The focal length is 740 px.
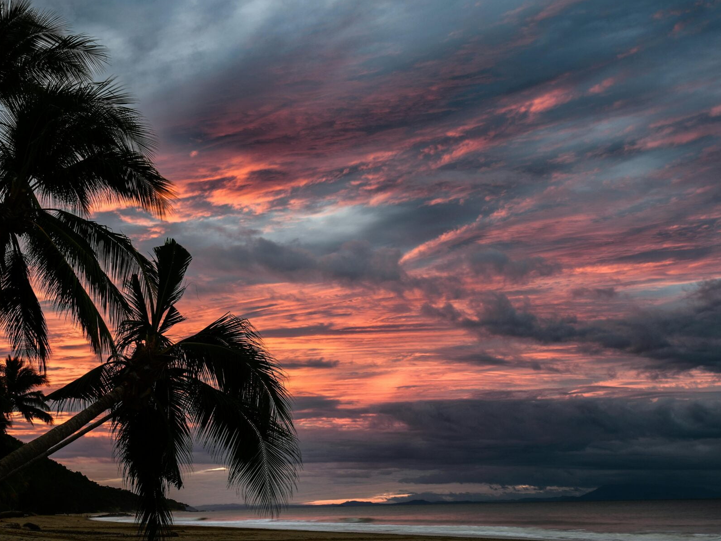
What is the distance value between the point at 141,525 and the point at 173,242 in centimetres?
549

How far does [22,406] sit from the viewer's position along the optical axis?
34.0 metres

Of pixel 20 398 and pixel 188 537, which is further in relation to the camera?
pixel 20 398

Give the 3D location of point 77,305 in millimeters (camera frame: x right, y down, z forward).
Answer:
(-5125, 644, 12995)

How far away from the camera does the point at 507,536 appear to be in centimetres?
2786

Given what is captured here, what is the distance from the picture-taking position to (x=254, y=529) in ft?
103

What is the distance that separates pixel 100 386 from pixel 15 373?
25.0 m

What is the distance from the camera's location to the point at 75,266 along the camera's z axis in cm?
1292

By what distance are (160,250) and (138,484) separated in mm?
4399

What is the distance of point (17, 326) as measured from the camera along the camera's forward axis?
14.4 metres

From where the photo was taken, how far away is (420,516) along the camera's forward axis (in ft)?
240

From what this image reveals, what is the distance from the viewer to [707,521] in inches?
2067

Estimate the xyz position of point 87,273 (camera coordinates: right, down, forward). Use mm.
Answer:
(-4803, 55, 12608)

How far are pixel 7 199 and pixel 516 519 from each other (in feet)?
193

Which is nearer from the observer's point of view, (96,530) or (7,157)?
(7,157)

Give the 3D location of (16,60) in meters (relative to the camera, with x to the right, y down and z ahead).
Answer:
(-7.20, -4.40, 14.65)

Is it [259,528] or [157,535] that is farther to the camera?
[259,528]

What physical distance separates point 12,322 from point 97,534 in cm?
1037

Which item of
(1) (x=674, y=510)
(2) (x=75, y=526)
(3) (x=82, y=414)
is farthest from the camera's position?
(1) (x=674, y=510)

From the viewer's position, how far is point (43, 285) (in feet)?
44.1

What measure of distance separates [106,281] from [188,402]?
274 cm

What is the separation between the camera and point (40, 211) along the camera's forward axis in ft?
41.8

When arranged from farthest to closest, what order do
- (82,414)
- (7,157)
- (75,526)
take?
(75,526), (7,157), (82,414)
